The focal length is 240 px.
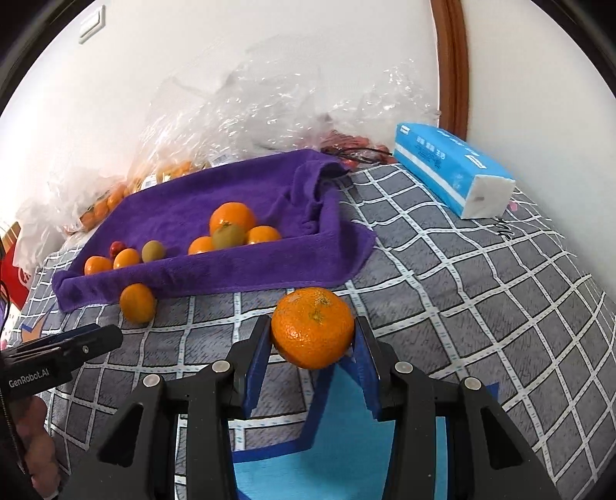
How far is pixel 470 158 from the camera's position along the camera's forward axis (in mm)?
188

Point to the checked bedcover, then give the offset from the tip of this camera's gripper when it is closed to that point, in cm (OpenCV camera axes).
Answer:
(481, 308), offset (11.8, -0.4, 0.5)

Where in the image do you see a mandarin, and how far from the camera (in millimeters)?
[313, 328], 101 millimeters

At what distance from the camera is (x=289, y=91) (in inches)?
10.13

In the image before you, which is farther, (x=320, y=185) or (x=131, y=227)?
(x=131, y=227)

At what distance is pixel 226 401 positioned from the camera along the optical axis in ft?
0.210

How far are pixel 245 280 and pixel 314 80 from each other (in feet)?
0.881

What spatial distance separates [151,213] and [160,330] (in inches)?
9.07

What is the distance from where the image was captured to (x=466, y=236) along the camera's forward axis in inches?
7.29

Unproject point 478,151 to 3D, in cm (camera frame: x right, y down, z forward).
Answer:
(19.7, -13.1, 20.8)

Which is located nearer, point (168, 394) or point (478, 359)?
point (168, 394)

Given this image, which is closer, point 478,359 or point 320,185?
point 478,359

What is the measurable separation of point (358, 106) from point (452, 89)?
0.251 metres

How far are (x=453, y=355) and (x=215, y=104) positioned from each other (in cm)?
46.5

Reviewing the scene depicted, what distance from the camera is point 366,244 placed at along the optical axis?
18.1cm

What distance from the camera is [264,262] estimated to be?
0.535 ft

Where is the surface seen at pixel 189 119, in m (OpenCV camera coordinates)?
(-0.225, -0.261, 0.333)

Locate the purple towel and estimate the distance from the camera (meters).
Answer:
[216,200], 0.290 meters

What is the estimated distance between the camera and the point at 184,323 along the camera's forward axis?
6.39 inches

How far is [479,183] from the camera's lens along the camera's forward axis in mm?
175
